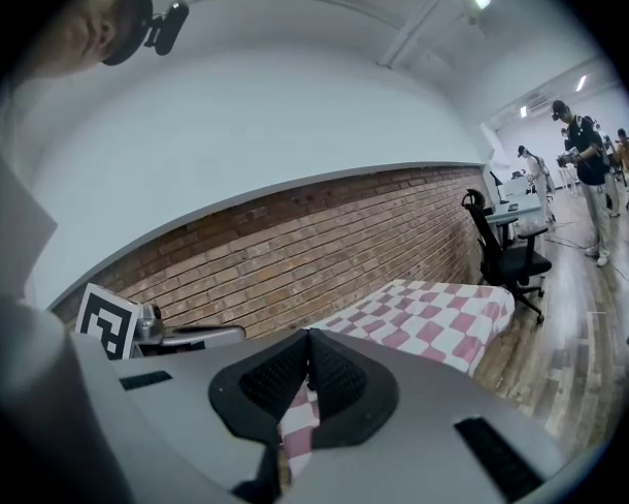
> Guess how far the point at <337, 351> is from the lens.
7.5 centimetres
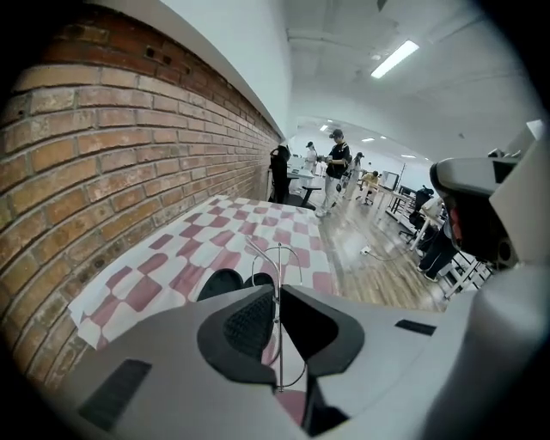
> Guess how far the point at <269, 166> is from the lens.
213.0 centimetres
